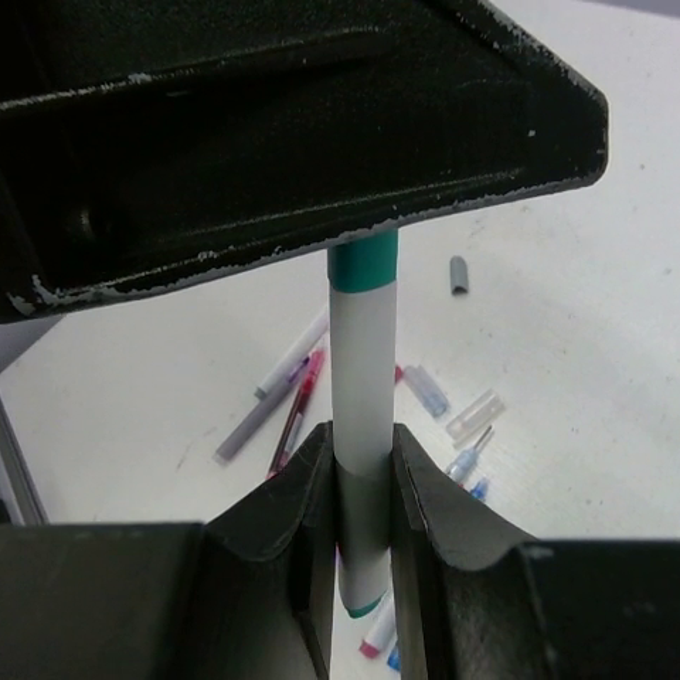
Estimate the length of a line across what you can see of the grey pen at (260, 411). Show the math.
Actual span ≈ 10.2 cm
Edges: (218, 460), (308, 358)
Span in the image = sqrt((308 - 218)^2 + (460 - 358)^2) = 136 px
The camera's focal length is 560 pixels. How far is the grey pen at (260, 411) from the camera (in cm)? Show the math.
Distance = focal length * actual span / span in the image = 560 * 10.2 / 136 = 42.0 cm
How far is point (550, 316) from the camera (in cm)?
38.8
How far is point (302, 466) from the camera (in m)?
0.108
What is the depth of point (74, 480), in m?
0.463
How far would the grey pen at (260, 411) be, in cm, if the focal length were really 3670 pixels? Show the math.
Distance = focal length * actual span / span in the image = 3670 * 10.2 / 136 = 275.2 cm
